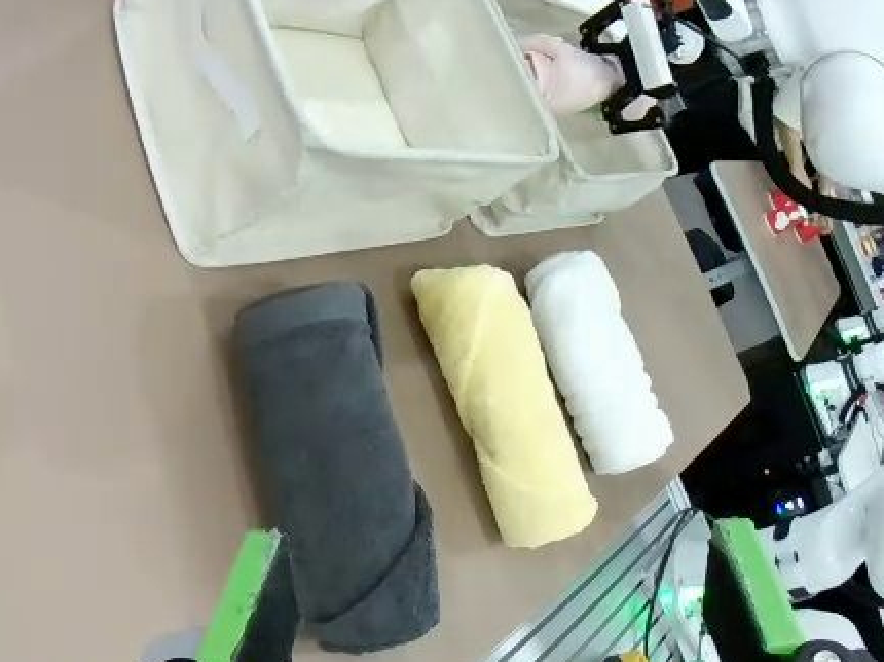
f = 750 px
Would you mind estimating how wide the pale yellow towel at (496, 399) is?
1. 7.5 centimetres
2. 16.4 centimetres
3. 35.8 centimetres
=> 1. 7.5 centimetres
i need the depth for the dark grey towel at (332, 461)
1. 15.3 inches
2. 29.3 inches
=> 1. 15.3 inches
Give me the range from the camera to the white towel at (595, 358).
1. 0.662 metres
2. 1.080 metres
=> 1. 0.662 metres
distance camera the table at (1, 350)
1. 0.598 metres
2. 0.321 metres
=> 2. 0.321 metres
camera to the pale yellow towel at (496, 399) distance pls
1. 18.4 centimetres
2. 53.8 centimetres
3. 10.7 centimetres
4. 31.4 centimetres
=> 2. 53.8 centimetres
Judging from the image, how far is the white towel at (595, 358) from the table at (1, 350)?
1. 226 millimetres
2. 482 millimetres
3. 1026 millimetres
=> 2. 482 millimetres
